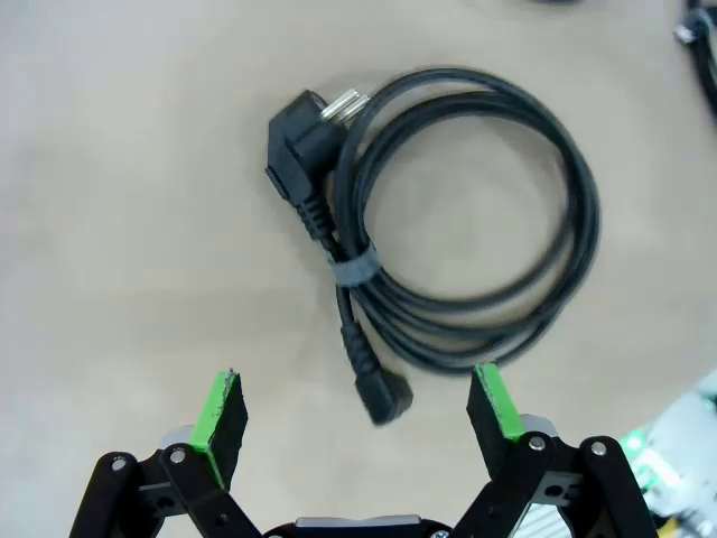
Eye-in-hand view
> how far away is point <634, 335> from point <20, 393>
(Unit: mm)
Looks like 428 mm.
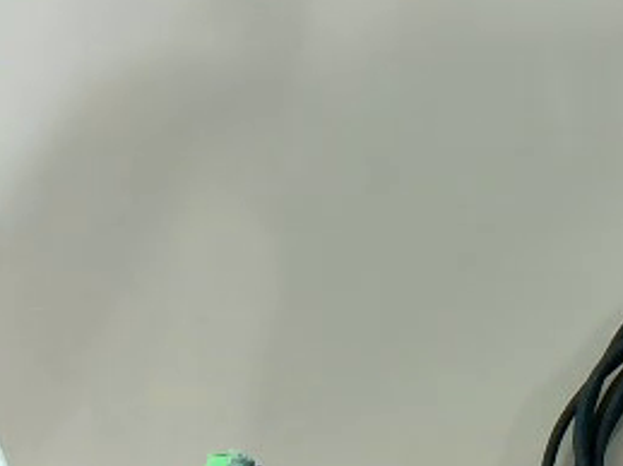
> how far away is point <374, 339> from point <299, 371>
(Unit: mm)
Looks like 35 mm.
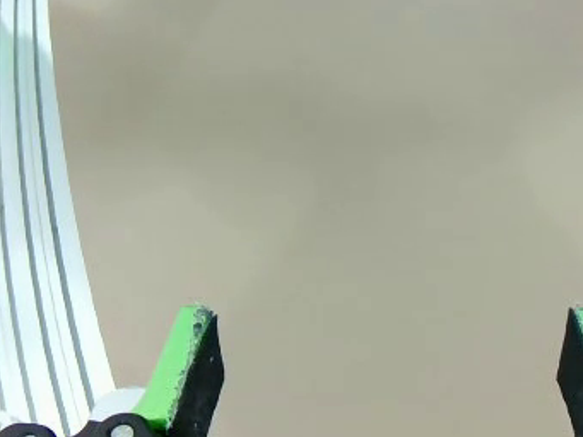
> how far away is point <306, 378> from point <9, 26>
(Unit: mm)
Looks like 699 mm.
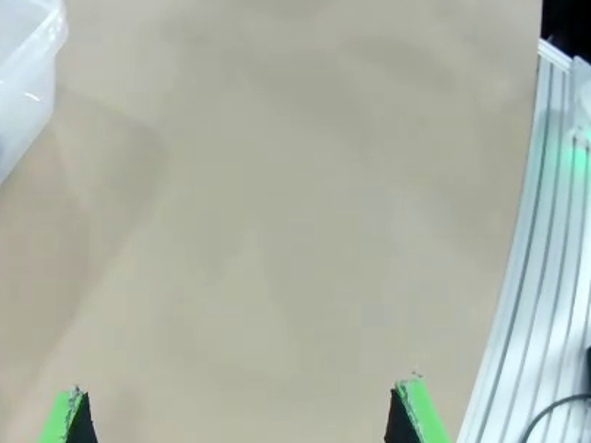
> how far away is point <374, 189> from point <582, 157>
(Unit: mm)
Looks like 549 mm.
